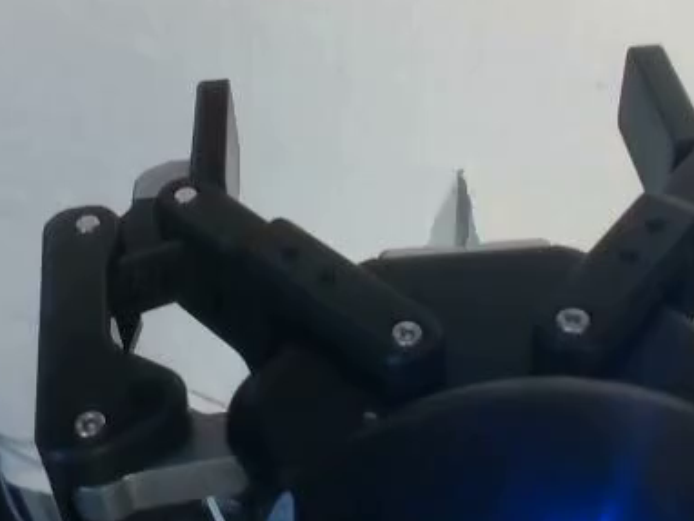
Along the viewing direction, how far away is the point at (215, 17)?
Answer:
~24.5 inches
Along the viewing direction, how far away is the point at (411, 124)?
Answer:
~27.0 inches
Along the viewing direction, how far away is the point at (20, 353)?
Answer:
~33.1 inches
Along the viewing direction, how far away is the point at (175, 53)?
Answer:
~25.2 inches
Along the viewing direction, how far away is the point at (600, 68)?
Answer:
~25.9 inches
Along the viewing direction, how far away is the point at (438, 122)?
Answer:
~27.0 inches
